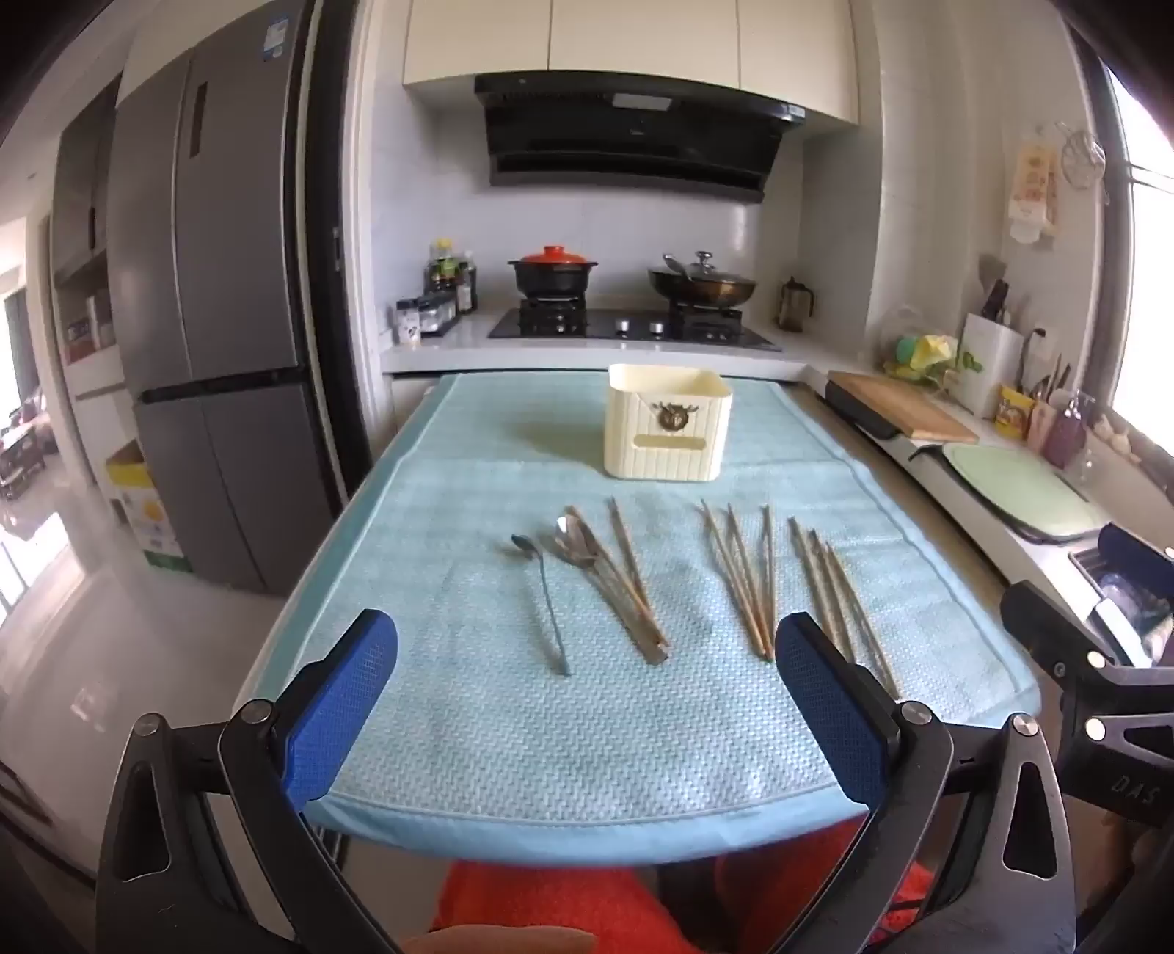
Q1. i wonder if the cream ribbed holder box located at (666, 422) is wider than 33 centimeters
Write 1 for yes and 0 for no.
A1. 0

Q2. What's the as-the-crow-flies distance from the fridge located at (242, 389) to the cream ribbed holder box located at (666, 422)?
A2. 107.2 centimeters.

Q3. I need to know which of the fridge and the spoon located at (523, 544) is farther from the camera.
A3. The fridge.

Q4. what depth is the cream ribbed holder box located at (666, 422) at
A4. 56.9 centimeters.

